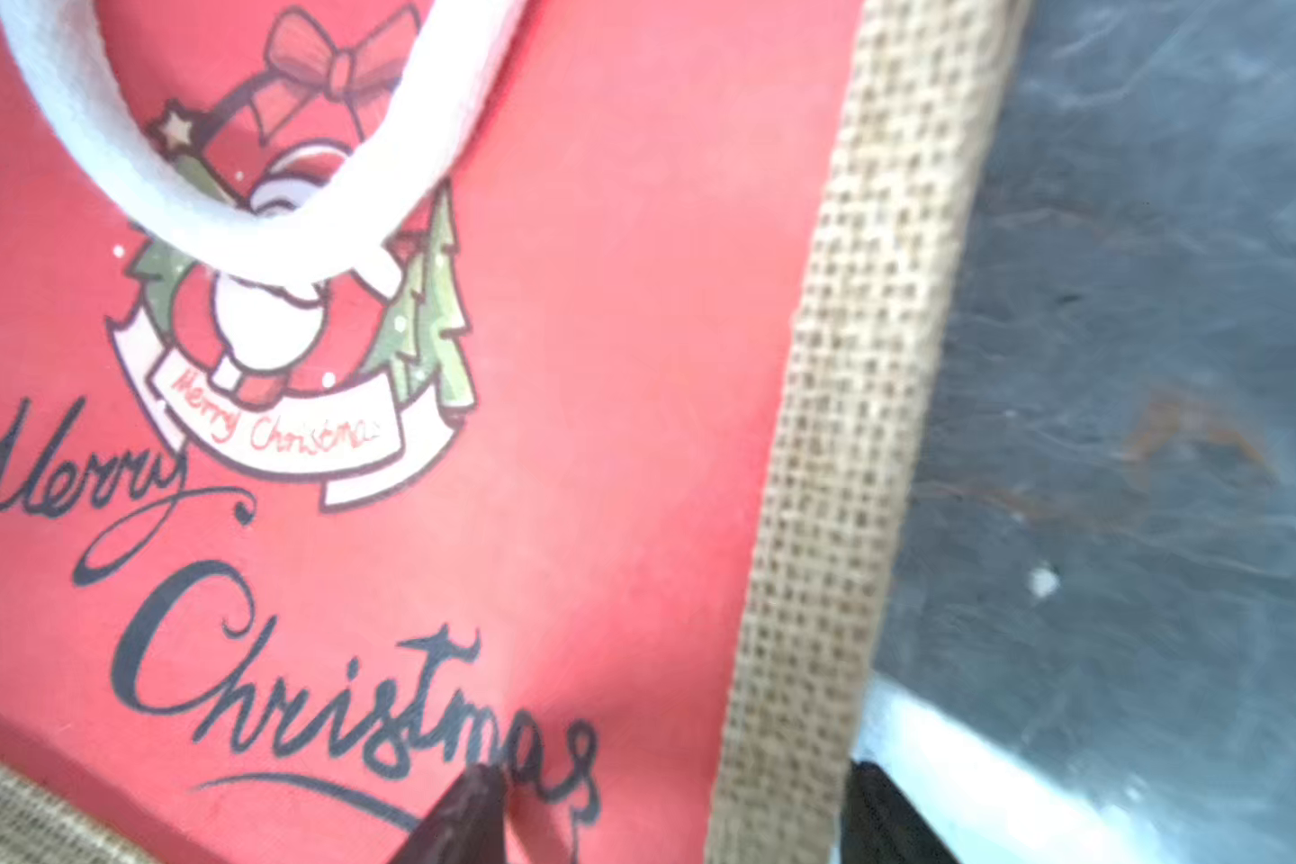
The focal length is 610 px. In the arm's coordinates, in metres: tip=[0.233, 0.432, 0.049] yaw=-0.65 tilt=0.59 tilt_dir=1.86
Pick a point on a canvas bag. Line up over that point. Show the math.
Canvas bag: pixel (68, 686)
Where the gripper would land: (693, 773)
Error right in the image ≈ -0.132 m
Error up in the image ≈ -0.002 m
Image right, in the arm's axes = (cos(yaw), sin(yaw)) = (cos(-0.65), sin(-0.65)) = (0.796, -0.605)
Image up, in the arm's axes = (-sin(yaw), cos(yaw)) = (0.605, 0.796)
Move = error right * image right + error up * image up = -0.132 * (0.796, -0.605) + (-0.002) * (0.605, 0.796) = (-0.106, 0.078) m
Target = tip + move = (0.233, 0.432) + (-0.106, 0.078) = (0.127, 0.510) m
Length of the move = sqrt((-0.106)^2 + 0.078^2) = 0.132 m
Already lined up (within 0.02 m)? 0.132 >= 0.02, so no
